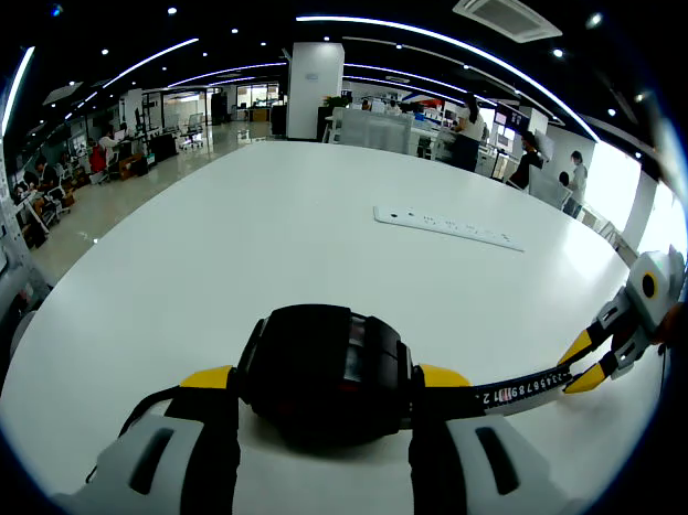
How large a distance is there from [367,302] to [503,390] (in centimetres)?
14.5

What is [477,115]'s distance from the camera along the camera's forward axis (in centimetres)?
202.5

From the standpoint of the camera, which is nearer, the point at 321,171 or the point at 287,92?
the point at 321,171

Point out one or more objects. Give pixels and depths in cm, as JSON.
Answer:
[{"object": "black tape measure", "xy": [324, 351], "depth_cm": 8.6}]

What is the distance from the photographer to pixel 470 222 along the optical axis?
39.2 cm

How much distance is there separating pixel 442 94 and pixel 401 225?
6.867 metres

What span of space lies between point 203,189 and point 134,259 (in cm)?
22.8

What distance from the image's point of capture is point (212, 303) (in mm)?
184

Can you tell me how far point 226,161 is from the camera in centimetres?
55.1

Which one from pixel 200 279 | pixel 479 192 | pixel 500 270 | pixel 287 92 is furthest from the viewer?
pixel 287 92

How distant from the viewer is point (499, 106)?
2258 mm

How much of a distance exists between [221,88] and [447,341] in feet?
23.170

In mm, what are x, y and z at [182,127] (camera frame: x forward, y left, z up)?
(4025, 3873, 3226)

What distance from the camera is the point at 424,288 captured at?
23.4cm

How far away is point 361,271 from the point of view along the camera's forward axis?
0.244 meters

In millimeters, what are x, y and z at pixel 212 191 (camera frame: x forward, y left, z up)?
(379, 246, 127)

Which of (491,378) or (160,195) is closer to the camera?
(491,378)

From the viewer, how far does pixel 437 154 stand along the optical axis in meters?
2.674
